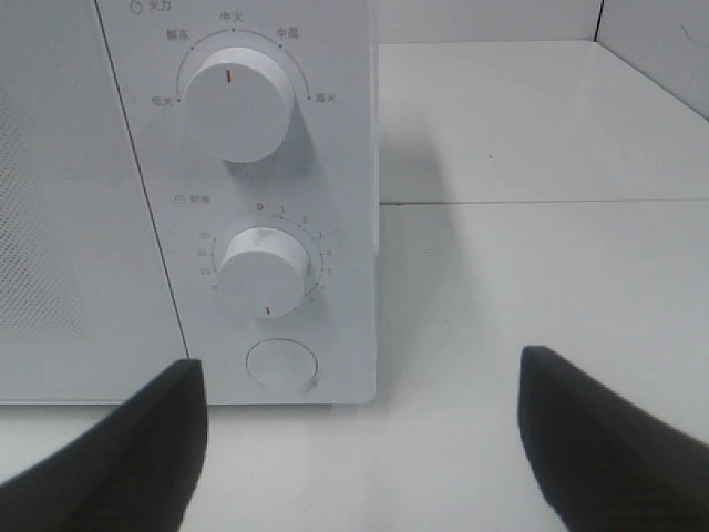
Give me the width of the round button @ (279, 364), please.
A) 1.0 inches B) 2.0 inches C) 1.4 inches
Answer: C
Please tell me the depth of the round button @ (279, 364) as seen from the camera.
A) 10.9 inches B) 5.8 inches
Answer: A
